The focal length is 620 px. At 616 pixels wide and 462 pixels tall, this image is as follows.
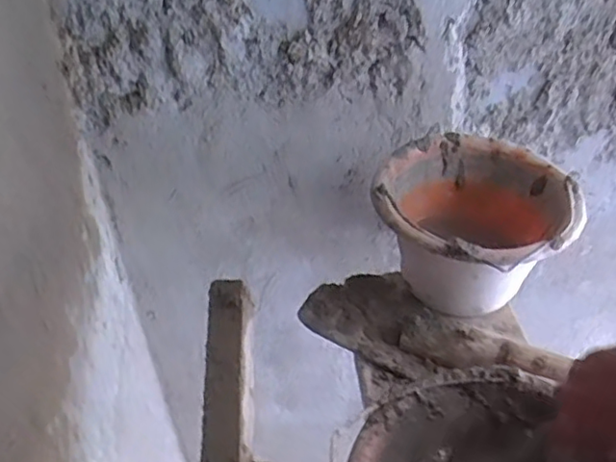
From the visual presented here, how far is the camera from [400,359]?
0.780 m

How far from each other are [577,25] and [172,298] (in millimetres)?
781

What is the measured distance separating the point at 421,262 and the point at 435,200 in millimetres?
120

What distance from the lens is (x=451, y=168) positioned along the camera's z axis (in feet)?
2.962

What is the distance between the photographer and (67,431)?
0.697m

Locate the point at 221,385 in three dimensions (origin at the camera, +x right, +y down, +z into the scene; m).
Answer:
(-0.110, 0.197, 0.789)

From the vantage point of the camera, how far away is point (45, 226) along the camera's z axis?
682mm

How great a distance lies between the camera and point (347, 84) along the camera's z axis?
0.862 m

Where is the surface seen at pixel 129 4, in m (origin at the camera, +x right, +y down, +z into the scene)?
(-0.222, -0.282, 0.770)

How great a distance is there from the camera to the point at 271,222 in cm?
101.1

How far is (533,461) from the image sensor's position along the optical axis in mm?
578

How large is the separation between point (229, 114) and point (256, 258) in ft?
0.946

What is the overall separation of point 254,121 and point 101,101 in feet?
0.685

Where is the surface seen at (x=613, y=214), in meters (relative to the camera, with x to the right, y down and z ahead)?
(0.539, -0.030, 1.092)

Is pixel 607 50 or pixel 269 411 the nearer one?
pixel 607 50

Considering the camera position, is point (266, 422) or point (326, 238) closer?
point (326, 238)

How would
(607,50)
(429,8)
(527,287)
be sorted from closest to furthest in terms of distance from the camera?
(429,8) → (607,50) → (527,287)

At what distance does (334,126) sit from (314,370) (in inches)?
23.87

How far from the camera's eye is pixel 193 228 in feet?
3.282

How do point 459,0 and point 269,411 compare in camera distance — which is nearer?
point 459,0

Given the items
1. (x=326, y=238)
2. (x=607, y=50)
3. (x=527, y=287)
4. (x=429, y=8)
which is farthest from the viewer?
(x=527, y=287)

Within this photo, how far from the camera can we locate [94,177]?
0.909 metres

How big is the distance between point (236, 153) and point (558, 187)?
0.449 metres
